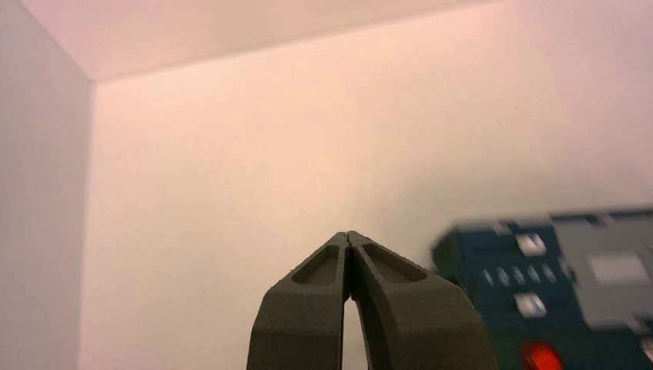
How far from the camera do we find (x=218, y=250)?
453 mm

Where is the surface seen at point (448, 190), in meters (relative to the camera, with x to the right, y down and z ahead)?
(0.172, 0.006, 0.464)

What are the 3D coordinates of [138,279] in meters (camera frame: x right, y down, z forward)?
(-0.251, 0.127, 0.445)

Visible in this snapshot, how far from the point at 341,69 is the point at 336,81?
0.026m

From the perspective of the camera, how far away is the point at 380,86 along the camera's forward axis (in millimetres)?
539

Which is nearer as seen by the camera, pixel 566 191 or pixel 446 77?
pixel 566 191

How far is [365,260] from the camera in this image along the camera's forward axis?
85 millimetres

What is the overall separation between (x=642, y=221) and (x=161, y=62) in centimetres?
69.4

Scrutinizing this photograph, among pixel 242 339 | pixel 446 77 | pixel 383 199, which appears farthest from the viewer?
pixel 446 77

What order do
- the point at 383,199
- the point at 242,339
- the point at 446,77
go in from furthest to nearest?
the point at 446,77 → the point at 383,199 → the point at 242,339

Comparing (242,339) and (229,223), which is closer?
(242,339)

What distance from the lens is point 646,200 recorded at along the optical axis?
0.439 m

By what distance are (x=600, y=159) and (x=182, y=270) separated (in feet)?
1.971

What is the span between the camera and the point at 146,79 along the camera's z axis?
0.579 metres

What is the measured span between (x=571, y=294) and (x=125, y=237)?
1.789 feet

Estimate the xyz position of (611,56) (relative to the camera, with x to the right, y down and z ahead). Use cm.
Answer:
(46.1, -20.8, 53.2)

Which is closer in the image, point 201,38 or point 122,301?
point 122,301

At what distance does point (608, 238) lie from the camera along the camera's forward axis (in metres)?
0.340

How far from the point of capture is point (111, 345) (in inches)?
16.33

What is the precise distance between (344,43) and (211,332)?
19.47 inches

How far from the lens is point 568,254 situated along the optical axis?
13.21 inches

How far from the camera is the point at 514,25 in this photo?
0.570 metres

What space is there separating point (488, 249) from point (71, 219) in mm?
533
